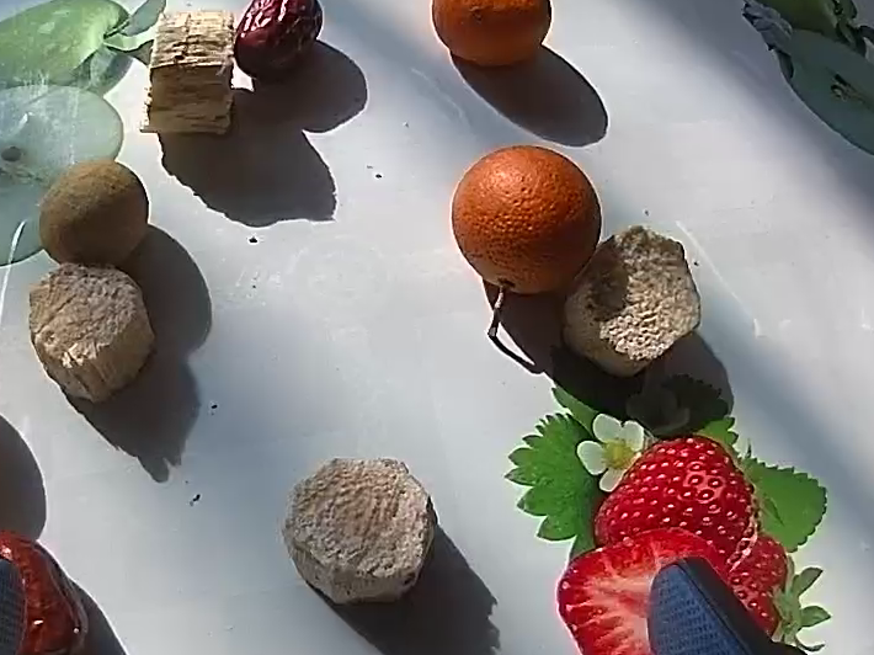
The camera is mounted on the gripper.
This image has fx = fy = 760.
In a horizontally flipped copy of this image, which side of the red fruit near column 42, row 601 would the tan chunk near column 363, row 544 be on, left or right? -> left
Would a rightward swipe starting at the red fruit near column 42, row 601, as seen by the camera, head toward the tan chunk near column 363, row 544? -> yes
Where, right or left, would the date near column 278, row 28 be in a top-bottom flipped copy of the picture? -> left
